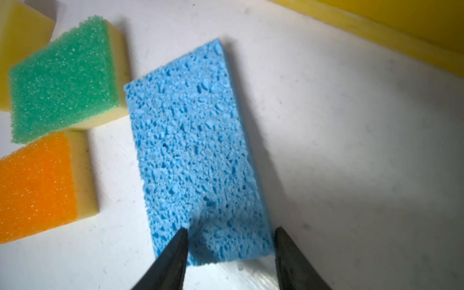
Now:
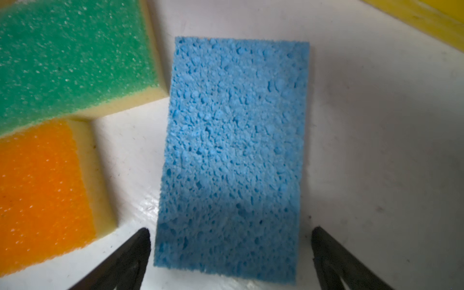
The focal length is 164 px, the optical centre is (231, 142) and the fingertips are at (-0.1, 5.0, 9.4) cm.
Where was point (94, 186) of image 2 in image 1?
[82, 180]
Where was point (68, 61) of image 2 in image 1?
[63, 90]
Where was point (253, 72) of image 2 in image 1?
[183, 84]
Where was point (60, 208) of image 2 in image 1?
[55, 194]
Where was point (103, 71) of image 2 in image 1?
[82, 96]
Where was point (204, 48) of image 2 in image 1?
[144, 84]
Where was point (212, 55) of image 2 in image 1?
[151, 86]
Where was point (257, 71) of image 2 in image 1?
[186, 81]
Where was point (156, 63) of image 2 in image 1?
[118, 88]
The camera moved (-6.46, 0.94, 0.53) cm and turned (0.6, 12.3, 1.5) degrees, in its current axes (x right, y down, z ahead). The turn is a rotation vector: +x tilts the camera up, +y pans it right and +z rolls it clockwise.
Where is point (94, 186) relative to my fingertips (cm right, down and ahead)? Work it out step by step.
Match in image 1: (82, 180)
Lens distortion: small
Without the rotation = (82, 180) rotated by (-0.6, -12.3, -1.5) degrees = (1, 198)
Disparity in x = 1 - 94 = -93 px
Pixels from centre = 1 - 231 = -230 px
Depth = (focal length × move right - pixels from centre × move ahead) / disparity = (164 × (-6.46) - (-230) × 0.53) / (-93) = (-1059.44 - (-121.9)) / (-93) = -937.54 / (-93) = 10.1 cm
Right of the camera = (x - centre x) × depth / focal length = (94 - 231) × 10.1 / 164 = -8.4 cm
Down from the camera = (y - centre y) × depth / focal length = (186 - 142) × 10.1 / 164 = 2.7 cm
Offset = (right, down, depth) - fingertips = (-8.4, 2.7, 10.1) - (-0.1, 5.0, 9.4) = (-8.3, -2.3, 0.7) cm
Is that point where the fingertips would close? no
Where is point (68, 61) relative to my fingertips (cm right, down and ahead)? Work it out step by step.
Match in image 1: (63, 90)
Lens distortion: small
Without the rotation = (63, 90) rotated by (-0.6, -12.3, -1.5) degrees = (-32, 82)
Disparity in x = -32 - 68 = -100 px
Pixels from centre = -32 - 231 = -263 px
Depth = (focal length × move right - pixels from centre × move ahead) / disparity = (164 × (-6.46) - (-263) × 0.53) / (-100) = (-1059.44 - (-139.39)) / (-100) = -920.05 / (-100) = 9.2 cm
Right of the camera ≈ -9.2 cm
Down from the camera ≈ -4.3 cm
Offset = (right, down, depth) - fingertips = (-9.2, -4.3, 9.2) - (-0.1, 5.0, 9.4) = (-9.1, -9.3, -0.2) cm
Is that point where the fingertips would close? no
